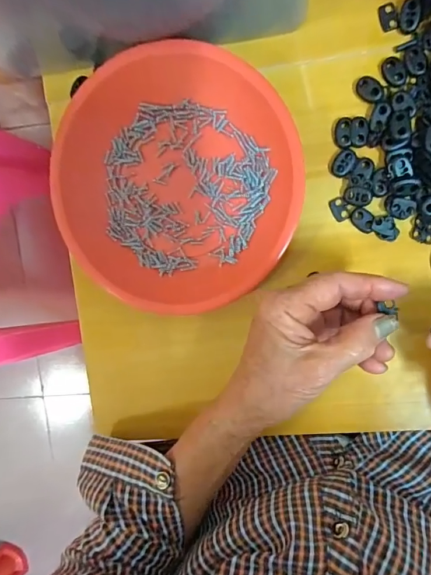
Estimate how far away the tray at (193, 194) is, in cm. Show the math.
Edges: (178, 39), (178, 315)
Physical size ≈ 21.6 cm
Apparent size = 315 - 39 = 276 px
Focal length ≈ 390 px
Depth = focal length × physical size / apparent size = 390 × 21.6 / 276 = 30.5 cm
